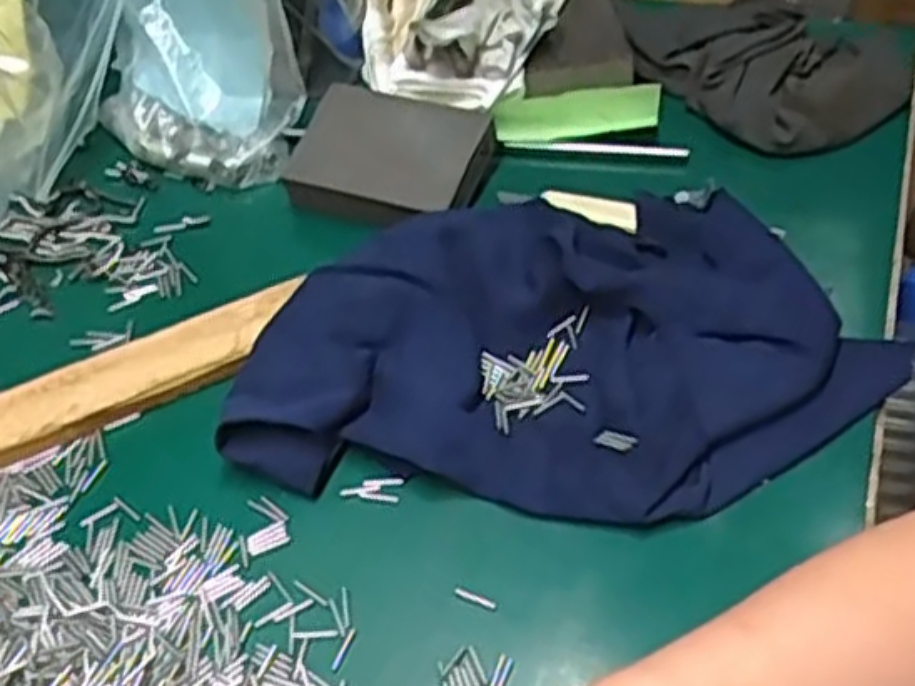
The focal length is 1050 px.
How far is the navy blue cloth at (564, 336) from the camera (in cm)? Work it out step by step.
Opposite edges: (234, 378), (911, 348)
Actual size: about 31.7 cm
Size in the image = sqrt((911 - 234)^2 + (378 - 348)^2) = 678 px
Distance = focal length * actual size / size in the image = 1050 * 31.7 / 678 = 49.1 cm
